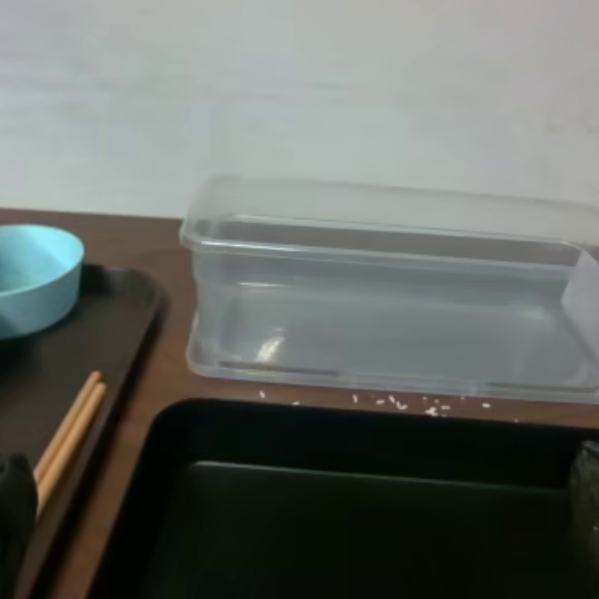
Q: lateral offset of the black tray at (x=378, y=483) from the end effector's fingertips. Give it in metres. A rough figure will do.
0.05 metres right
